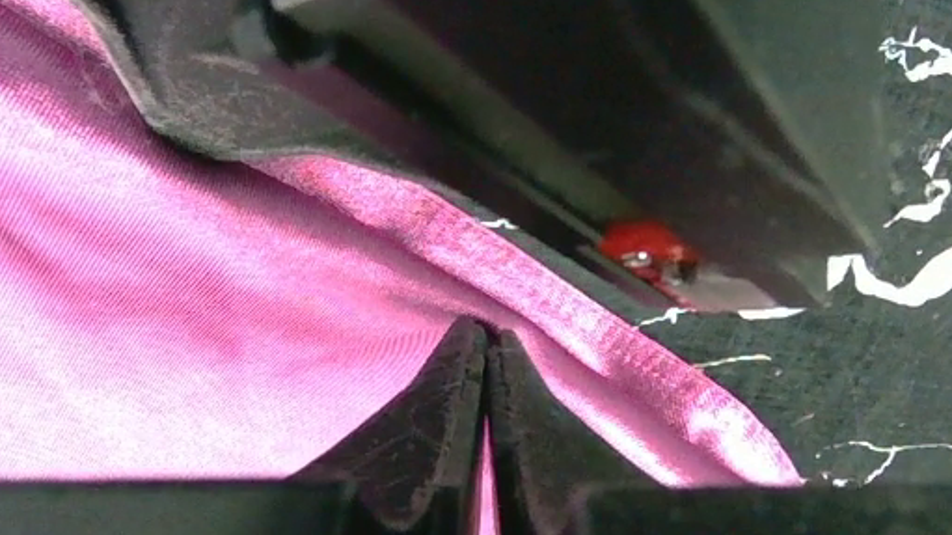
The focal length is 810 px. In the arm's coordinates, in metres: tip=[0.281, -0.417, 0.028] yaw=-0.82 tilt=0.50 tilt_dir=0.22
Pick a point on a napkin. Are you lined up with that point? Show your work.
Napkin: at (2, 248)
Spot straight below the gripper: (468, 299)
Error right in the picture: about -0.079 m
Error up in the picture: about 0.023 m
Picture right, in the arm's axes = (cos(yaw), sin(yaw)) = (cos(-0.82), sin(-0.82)) = (0.682, -0.731)
Picture up, in the arm's axes = (-sin(yaw), cos(yaw)) = (0.731, 0.682)
Move = error right * picture right + error up * picture up = -0.079 * (0.682, -0.731) + 0.023 * (0.731, 0.682) = (-0.037, 0.073) m
Goal = tip + move = (0.281, -0.417) + (-0.037, 0.073) = (0.244, -0.344) m
Distance to move = sqrt((-0.037)^2 + 0.073^2) = 0.082 m
Lined up (within 0.02 m)? 0.082 >= 0.02, so no
